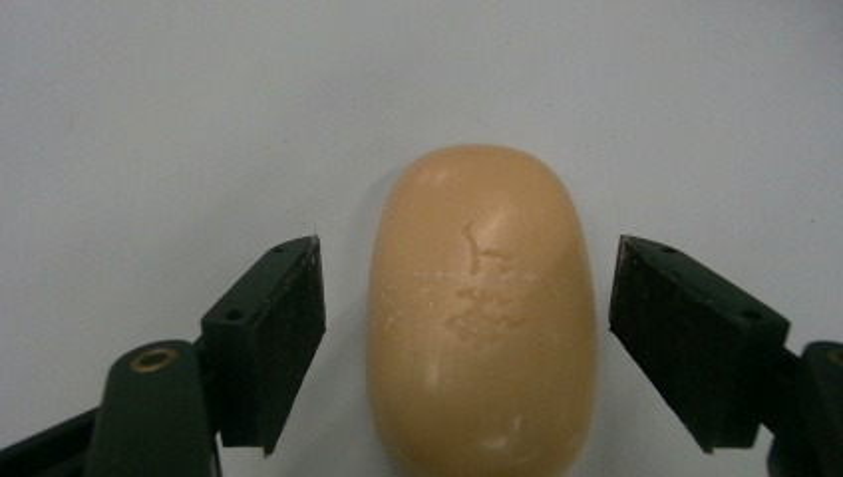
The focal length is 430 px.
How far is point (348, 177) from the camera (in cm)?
14.4
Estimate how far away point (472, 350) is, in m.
0.099
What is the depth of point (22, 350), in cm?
12.5
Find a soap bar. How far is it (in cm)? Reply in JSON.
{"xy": [482, 352], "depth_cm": 9.8}
